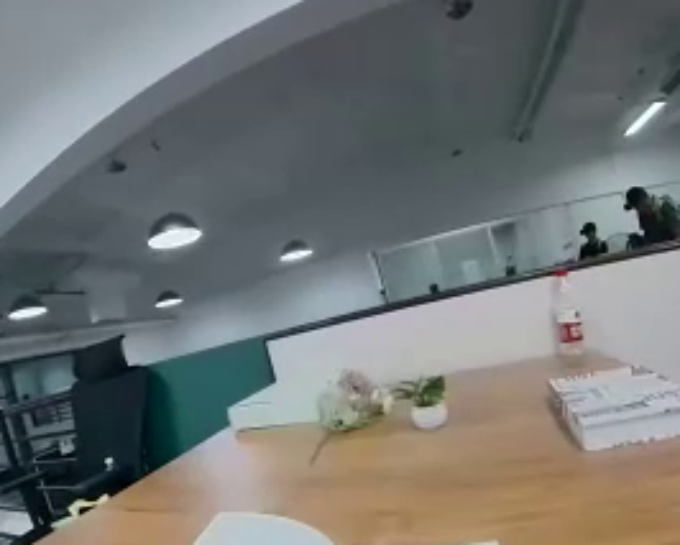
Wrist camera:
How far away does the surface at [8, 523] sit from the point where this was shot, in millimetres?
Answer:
1826
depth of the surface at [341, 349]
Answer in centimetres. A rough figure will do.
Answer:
115
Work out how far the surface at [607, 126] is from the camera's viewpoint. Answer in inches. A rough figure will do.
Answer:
189
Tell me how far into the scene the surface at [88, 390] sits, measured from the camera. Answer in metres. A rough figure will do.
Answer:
1.39
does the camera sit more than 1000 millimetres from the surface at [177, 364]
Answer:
Yes.
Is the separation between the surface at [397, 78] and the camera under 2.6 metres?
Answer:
No.
